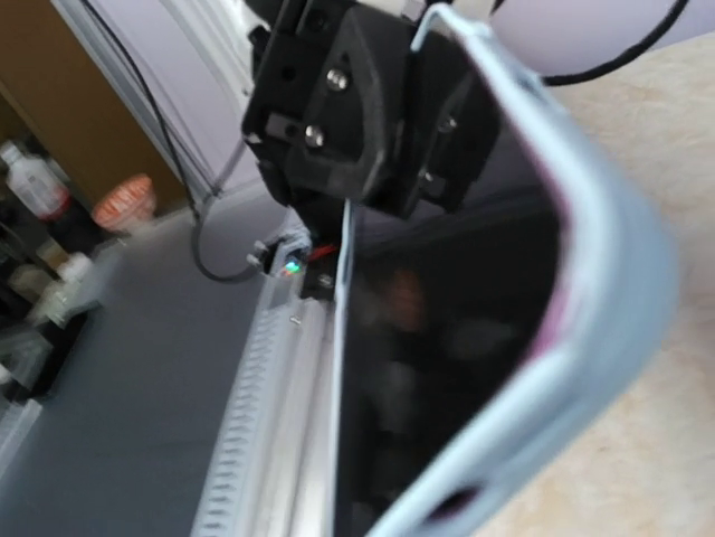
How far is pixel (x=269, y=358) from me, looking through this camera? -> 20.2 in
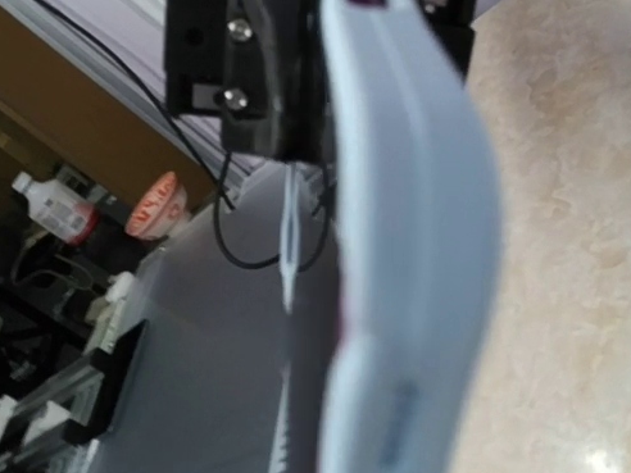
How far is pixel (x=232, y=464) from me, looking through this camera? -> 19.5 in
